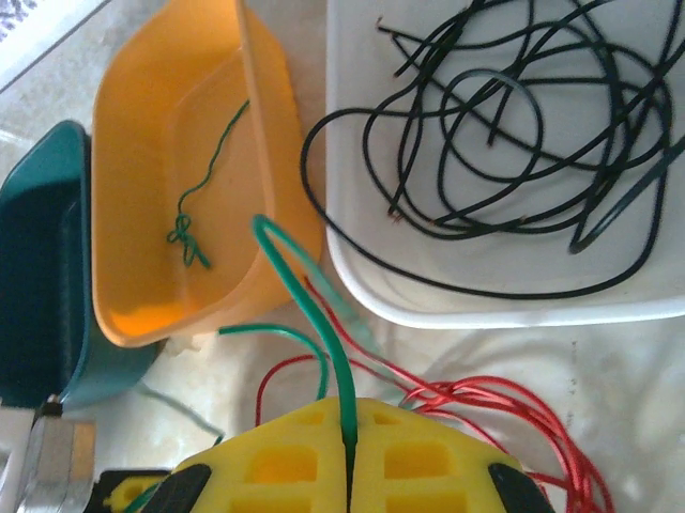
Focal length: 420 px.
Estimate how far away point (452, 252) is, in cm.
22.5
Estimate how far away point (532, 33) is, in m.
0.221
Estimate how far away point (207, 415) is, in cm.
29.9
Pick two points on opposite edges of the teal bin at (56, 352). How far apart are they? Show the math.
Physical size ~ 22.4 cm
Edge pixels: (79, 125), (79, 406)
Size in pixels = 406 - 125 = 281 px
